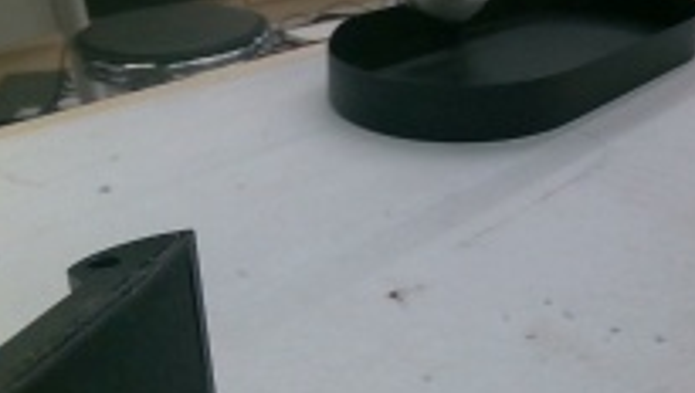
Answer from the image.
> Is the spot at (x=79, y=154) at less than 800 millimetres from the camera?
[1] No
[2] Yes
2
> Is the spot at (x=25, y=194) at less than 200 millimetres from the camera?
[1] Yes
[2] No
2
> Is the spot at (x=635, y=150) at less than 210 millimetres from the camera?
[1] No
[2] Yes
1
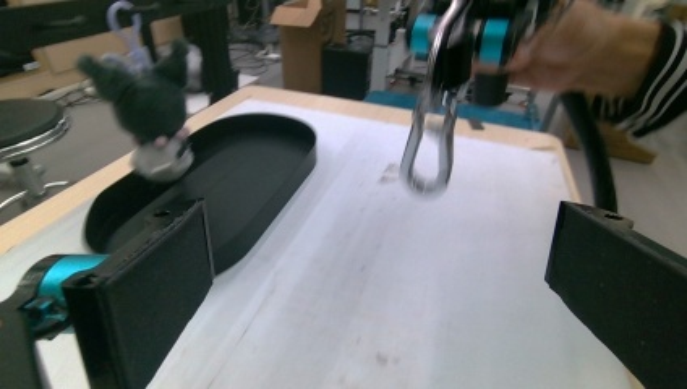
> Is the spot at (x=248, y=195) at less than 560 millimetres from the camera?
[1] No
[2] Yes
2
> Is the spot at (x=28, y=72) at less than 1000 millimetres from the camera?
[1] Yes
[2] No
2
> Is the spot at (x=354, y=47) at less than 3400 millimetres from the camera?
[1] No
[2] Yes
2
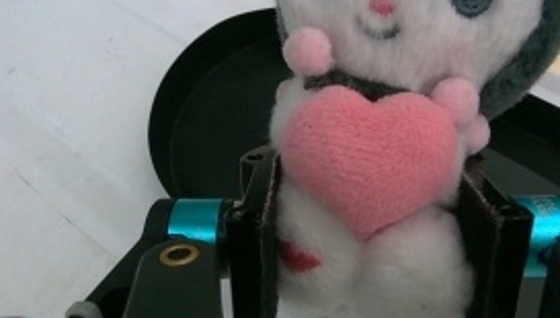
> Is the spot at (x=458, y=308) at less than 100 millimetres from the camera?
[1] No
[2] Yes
2
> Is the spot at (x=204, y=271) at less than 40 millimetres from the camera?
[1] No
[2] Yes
1
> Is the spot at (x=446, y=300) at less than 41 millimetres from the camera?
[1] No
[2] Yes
1
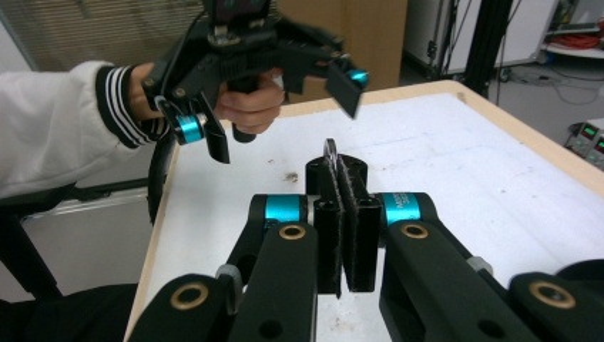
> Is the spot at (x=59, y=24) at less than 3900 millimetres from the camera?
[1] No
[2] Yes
2
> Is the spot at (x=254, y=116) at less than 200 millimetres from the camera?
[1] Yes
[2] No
2
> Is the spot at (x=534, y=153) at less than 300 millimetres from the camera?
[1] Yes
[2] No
2
